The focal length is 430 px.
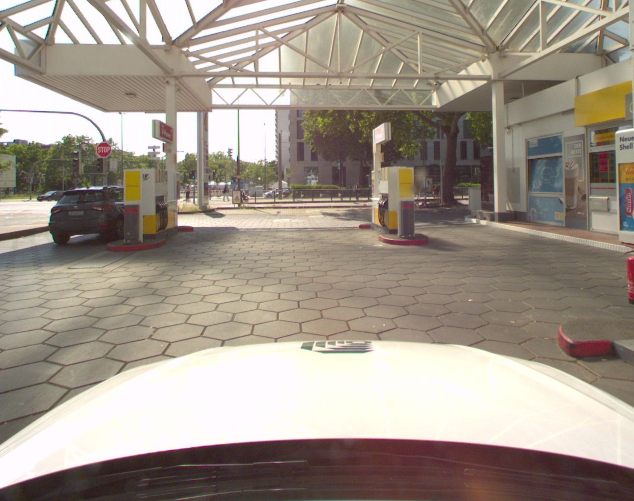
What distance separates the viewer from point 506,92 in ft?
51.7

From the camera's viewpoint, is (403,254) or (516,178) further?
(516,178)

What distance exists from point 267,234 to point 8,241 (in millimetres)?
8037

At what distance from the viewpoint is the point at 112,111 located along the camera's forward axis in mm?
18968

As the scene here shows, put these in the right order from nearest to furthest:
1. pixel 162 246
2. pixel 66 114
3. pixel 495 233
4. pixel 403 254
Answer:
pixel 403 254 < pixel 162 246 < pixel 495 233 < pixel 66 114

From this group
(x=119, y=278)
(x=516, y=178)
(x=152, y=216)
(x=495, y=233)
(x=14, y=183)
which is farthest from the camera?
(x=14, y=183)

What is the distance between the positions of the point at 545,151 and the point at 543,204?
169 cm

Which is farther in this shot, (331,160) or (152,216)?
(331,160)

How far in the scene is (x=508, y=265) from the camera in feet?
24.9

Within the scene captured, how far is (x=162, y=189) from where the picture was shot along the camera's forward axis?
39.3 ft

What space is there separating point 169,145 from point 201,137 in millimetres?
12055

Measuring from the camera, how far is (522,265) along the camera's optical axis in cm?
756

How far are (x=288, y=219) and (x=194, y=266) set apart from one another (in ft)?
34.9

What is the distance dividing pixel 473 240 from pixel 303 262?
4.99 meters

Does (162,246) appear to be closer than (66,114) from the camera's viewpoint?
Yes

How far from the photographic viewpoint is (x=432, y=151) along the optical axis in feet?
251

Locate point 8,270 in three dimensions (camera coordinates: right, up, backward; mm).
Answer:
(-5439, -303, -7945)

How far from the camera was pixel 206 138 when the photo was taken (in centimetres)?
2587

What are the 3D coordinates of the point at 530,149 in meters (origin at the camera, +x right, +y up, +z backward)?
(7.17, 3.35, -13.92)

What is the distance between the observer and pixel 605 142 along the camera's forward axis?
37.7 feet

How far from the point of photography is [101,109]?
60.6ft

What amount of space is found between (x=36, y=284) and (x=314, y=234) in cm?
723

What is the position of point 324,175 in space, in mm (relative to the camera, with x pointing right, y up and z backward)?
(1314, 13439, -76450)
